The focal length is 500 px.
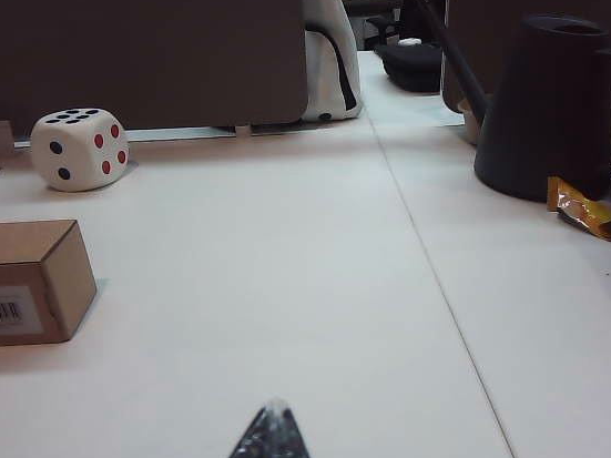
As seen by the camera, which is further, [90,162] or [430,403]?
[90,162]

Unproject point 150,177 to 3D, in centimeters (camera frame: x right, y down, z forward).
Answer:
(-19.5, -6.4, 64.0)

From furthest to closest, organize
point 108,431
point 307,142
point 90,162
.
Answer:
1. point 307,142
2. point 90,162
3. point 108,431

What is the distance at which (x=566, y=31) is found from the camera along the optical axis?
0.497 meters

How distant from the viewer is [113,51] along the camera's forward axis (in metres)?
0.695

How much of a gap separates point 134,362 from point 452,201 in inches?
13.75

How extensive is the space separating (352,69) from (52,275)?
0.574 meters

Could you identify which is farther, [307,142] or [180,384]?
[307,142]

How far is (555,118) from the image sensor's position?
0.483 metres

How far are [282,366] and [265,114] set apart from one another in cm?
49.1

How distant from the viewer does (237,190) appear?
592mm

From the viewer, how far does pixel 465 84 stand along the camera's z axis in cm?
61.5

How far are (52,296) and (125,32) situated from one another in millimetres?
455

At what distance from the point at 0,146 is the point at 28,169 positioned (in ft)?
0.244

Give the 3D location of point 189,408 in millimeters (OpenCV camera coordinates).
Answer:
(-69, 107, 307)

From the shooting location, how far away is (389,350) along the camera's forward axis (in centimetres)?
33.9

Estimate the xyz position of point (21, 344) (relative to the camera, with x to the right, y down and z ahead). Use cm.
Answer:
(-20.2, 8.2, 37.0)

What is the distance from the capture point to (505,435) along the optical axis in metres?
0.275

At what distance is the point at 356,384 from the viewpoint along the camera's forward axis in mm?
315

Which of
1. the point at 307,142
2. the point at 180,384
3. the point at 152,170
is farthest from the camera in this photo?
the point at 307,142

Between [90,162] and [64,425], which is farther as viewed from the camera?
[90,162]

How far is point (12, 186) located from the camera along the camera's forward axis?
639 mm

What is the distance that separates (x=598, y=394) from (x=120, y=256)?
39.2 centimetres
